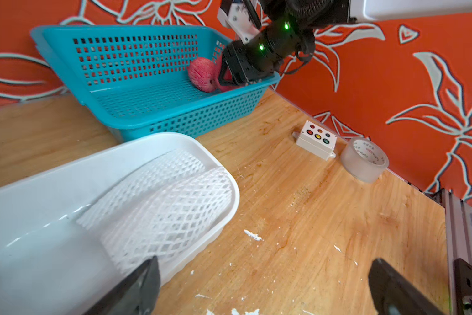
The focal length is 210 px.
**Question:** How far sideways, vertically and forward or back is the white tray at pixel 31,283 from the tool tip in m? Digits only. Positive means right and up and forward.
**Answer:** (-0.227, -0.112, 0.065)

